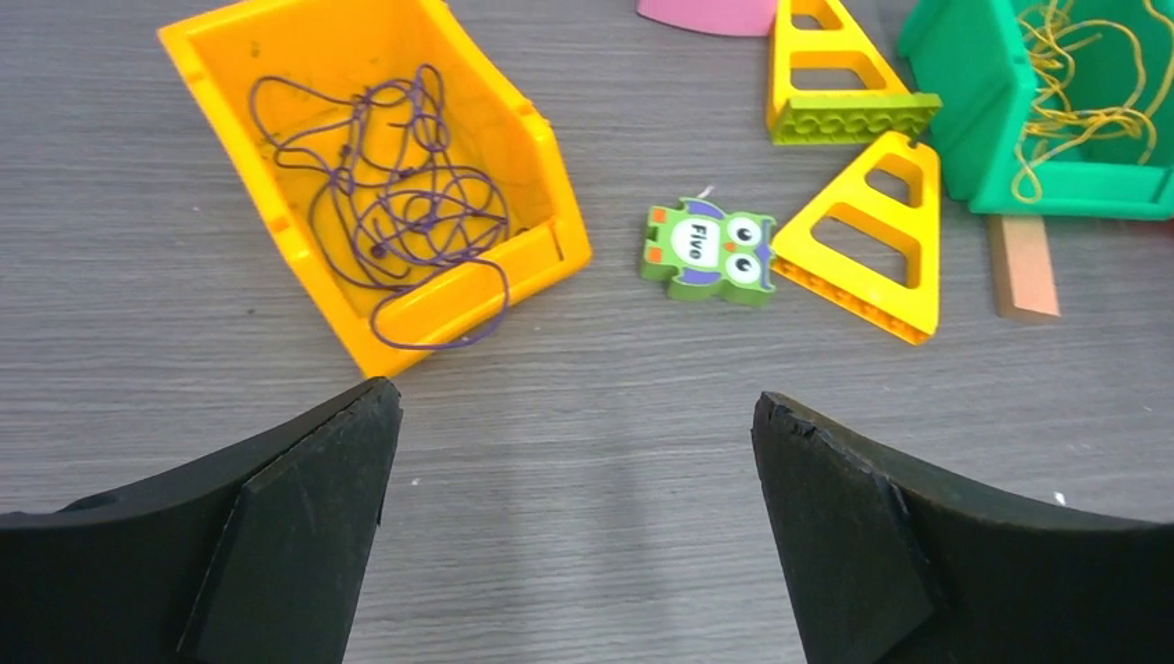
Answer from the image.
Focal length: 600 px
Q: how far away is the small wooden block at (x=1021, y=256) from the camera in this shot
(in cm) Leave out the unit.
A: 33.7
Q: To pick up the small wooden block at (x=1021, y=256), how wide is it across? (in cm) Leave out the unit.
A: 3.1
